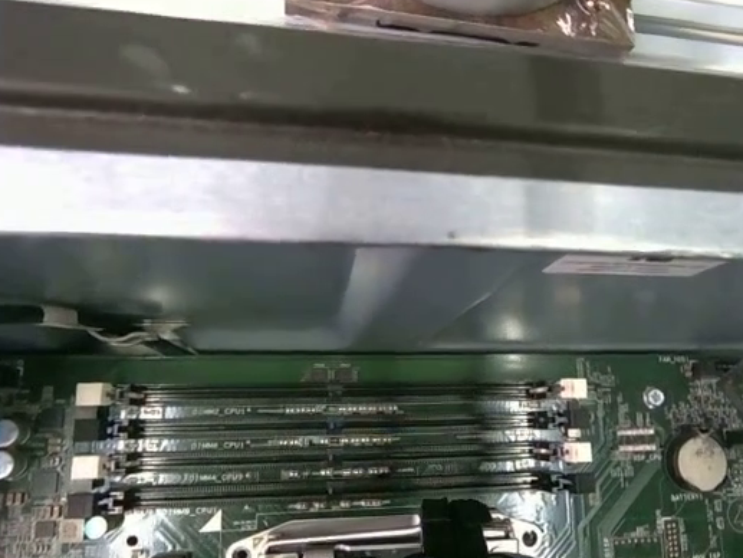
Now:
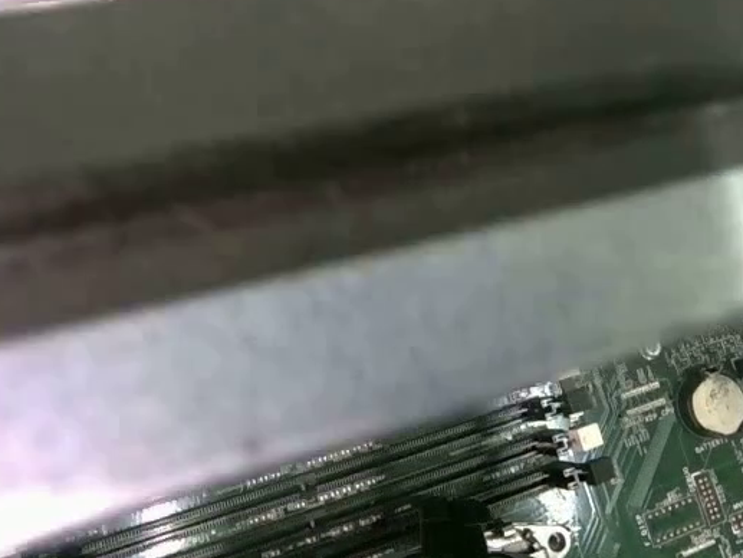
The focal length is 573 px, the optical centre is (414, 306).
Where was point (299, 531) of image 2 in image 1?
[318, 461]
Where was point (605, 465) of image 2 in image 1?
[589, 480]
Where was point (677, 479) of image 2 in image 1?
[648, 518]
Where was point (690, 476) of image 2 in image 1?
[661, 519]
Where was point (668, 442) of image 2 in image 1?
[649, 483]
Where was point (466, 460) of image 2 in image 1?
[468, 445]
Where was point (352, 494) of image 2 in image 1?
[368, 445]
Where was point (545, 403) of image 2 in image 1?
[550, 414]
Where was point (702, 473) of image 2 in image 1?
[671, 519]
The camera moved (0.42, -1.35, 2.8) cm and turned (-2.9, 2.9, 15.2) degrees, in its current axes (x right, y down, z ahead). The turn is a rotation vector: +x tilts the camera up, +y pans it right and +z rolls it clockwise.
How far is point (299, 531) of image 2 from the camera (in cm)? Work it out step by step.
In image 1: (318, 461)
Lens distortion: small
With the camera's turn undone = (318, 461) rotated by (2.9, -2.9, -15.2) degrees = (330, 455)
Shift in y = 455 - 531 = -76 px
Pixels from centre = 455 - 306 = 149 px
Depth = (focal length × move down - pixels from centre × move ahead) / shift = (573 × (-1.35) - 149 × 2.8) / (-76) = (-773.55 - 417.2) / (-76) = -1190.75 / (-76) = 15.7 cm
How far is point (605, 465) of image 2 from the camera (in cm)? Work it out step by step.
In image 1: (589, 480)
Lens distortion: small
With the camera's turn undone = (589, 480) rotated by (2.9, -2.9, -15.2) degrees = (591, 400)
Shift in y = 400 - 465 = -65 px
Pixels from centre = 400 - 306 = 94 px
Depth = (focal length × move down - pixels from centre × move ahead) / shift = (573 × (-1.35) - 94 × 2.8) / (-65) = (-773.55 - 263.2) / (-65) = -1036.75 / (-65) = 15.9 cm
